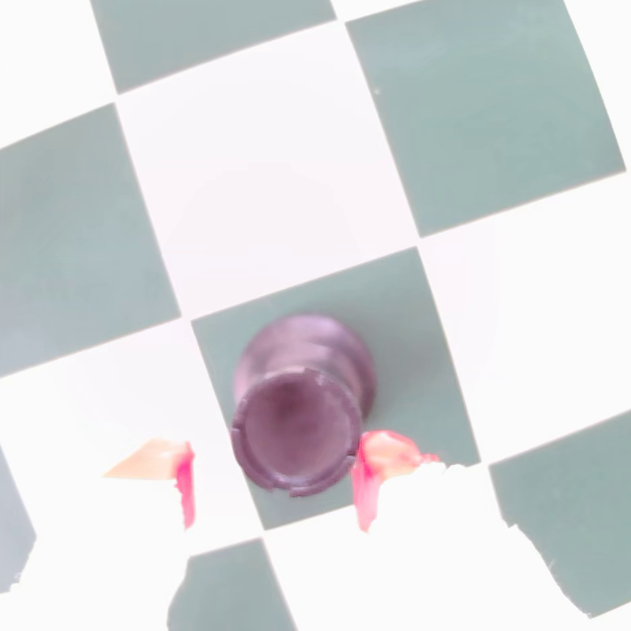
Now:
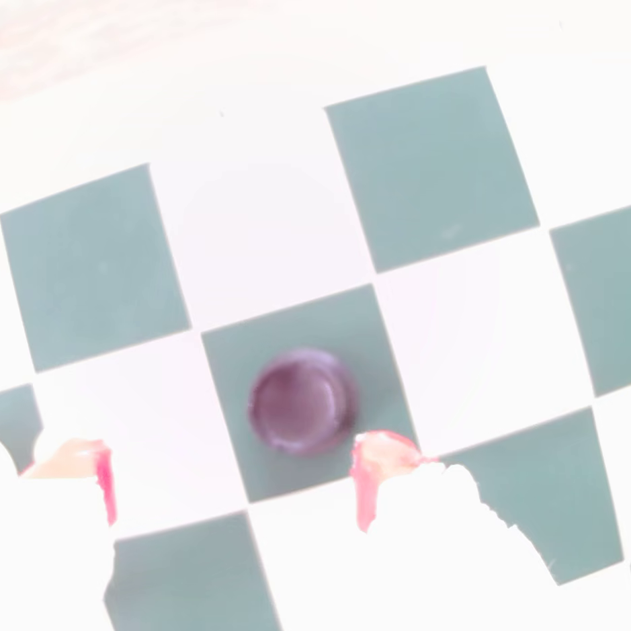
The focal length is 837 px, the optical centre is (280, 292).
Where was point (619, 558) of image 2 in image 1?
[616, 166]
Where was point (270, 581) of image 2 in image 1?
[149, 195]
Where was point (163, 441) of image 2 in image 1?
[19, 35]
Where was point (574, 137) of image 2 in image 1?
out of view
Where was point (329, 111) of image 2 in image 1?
out of view
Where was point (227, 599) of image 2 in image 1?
[96, 227]
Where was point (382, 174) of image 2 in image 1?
out of view
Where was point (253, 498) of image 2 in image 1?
[124, 86]
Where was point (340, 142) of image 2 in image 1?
out of view
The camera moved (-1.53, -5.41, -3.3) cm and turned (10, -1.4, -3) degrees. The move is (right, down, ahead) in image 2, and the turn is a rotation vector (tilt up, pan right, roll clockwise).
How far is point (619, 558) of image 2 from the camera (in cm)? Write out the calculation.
Same point in image 1: (616, 166)
Lens distortion: too large to triangulate
Depth ≈ 15.9 cm
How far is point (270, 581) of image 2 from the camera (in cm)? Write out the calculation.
Same point in image 1: (149, 195)
Lens distortion: too large to triangulate
Depth ≈ 16.5 cm
